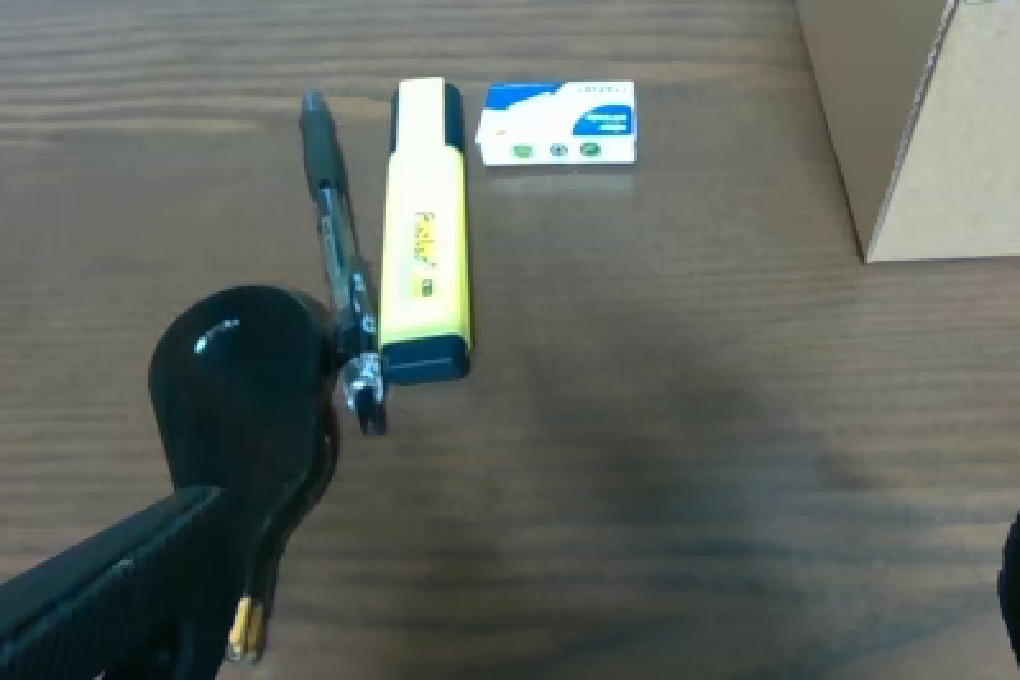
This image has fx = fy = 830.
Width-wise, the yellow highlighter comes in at 25 millimeters.
